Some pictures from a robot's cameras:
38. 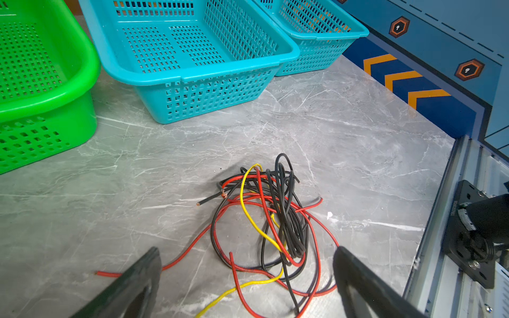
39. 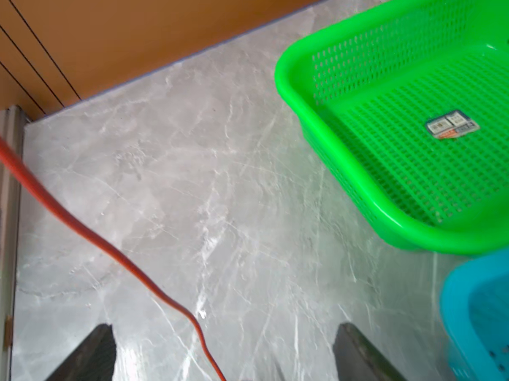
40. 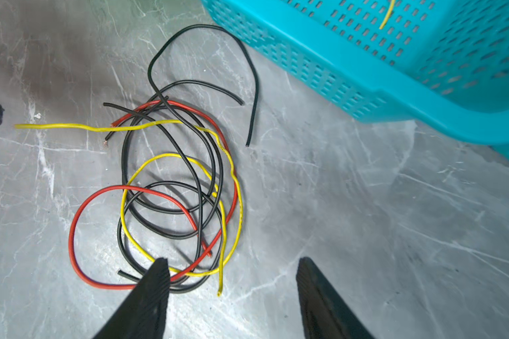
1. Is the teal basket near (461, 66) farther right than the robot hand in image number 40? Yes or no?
Yes.
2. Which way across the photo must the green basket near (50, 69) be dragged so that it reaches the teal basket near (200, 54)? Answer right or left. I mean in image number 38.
Right.
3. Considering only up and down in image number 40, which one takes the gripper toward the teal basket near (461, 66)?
Up.
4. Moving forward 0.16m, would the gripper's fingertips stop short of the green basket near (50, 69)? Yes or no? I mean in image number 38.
Yes.
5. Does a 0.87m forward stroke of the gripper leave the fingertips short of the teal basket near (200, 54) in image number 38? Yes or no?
No.
